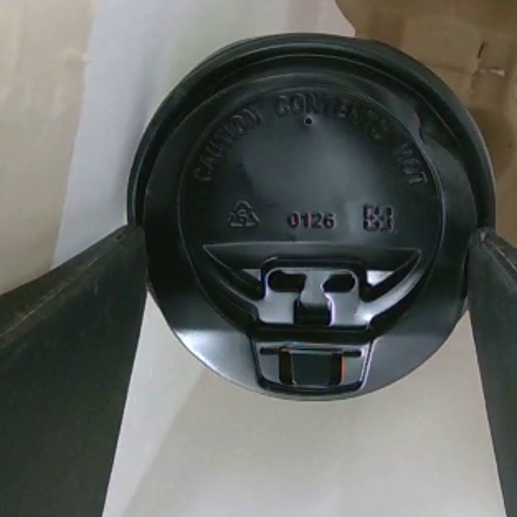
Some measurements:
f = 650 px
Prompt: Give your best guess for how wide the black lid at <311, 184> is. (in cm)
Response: 8.2 cm, roughly.

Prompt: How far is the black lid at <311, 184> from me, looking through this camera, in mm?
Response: It's roughly 146 mm from the lens.

